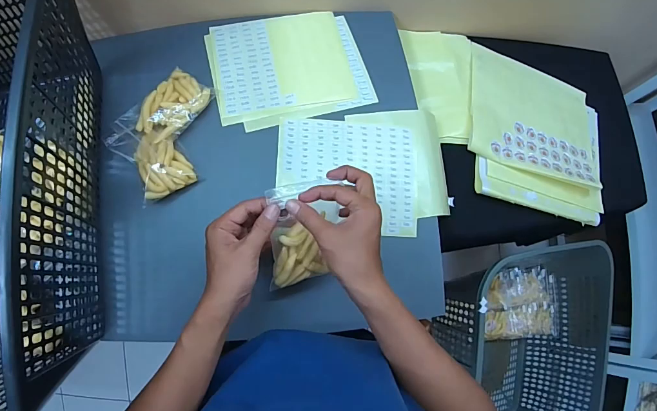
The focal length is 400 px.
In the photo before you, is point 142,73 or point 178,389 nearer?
point 178,389

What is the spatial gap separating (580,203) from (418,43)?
45.0cm

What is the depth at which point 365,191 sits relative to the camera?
0.45 metres

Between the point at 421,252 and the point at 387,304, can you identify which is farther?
the point at 421,252

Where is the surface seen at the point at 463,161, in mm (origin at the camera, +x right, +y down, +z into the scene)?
(239, -72, 665)

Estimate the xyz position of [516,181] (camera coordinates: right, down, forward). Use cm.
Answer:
(34.7, -3.8, 66.2)

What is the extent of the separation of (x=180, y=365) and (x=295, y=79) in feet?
1.40

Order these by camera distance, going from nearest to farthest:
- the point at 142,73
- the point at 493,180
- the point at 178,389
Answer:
the point at 178,389 < the point at 142,73 < the point at 493,180

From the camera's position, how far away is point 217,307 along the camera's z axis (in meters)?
0.39

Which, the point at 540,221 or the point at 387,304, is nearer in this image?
the point at 387,304

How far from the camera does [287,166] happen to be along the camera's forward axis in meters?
0.55

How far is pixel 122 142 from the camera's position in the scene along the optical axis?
50.3 cm

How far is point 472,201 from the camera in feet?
2.17

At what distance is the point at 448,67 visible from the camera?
0.69 m

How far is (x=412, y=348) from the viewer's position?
1.270 ft

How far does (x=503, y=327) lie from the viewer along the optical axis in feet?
3.13

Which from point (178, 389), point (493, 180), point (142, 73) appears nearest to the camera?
point (178, 389)

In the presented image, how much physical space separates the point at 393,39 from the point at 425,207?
0.27 metres

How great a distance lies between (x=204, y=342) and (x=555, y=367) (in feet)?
3.25

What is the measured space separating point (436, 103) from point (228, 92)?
1.179 feet

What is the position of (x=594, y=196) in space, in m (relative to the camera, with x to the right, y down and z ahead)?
(0.574, -0.009, 0.702)

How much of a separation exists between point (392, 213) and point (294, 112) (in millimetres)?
203

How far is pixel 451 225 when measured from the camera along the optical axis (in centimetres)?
65.0
